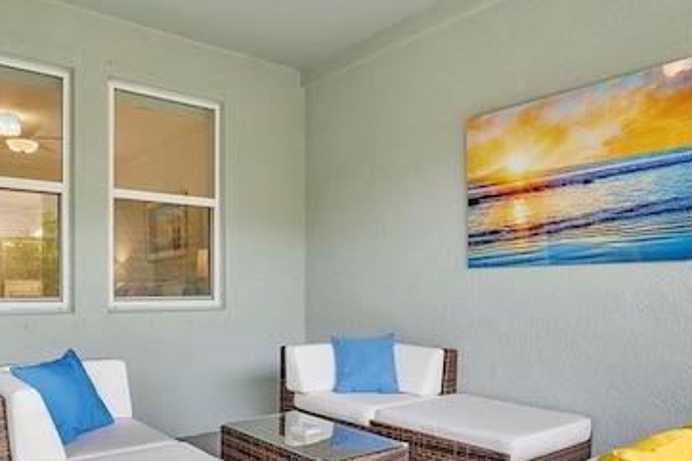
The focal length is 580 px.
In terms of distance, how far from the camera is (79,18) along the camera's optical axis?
146 inches

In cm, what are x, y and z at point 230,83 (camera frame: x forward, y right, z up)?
(452, -91, 112)

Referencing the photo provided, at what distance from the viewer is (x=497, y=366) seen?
11.7 feet

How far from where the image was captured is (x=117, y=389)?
2700mm

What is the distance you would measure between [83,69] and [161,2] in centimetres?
66

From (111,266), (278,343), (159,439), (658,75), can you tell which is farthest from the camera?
(278,343)

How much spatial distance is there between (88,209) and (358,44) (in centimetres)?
229

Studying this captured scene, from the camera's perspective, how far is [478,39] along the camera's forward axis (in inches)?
151

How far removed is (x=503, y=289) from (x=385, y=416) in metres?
1.08

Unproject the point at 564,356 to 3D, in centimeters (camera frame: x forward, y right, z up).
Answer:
(328, 116, -70)

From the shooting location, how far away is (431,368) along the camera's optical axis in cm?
351

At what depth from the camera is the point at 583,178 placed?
10.9ft

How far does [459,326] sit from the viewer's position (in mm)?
3771

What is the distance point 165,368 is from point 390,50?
2756 mm

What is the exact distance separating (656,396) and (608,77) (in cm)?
160

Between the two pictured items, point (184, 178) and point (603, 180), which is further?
point (184, 178)

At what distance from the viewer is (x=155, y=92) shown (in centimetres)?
411

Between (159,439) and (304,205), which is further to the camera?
(304,205)

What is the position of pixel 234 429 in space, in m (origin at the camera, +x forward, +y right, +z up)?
(2.64, -0.54, -0.95)

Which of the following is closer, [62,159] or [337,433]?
[337,433]

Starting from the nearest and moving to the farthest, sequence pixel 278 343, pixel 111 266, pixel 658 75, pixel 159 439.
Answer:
1. pixel 159 439
2. pixel 658 75
3. pixel 111 266
4. pixel 278 343

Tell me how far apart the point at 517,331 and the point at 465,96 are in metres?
1.49

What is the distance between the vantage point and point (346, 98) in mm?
4659
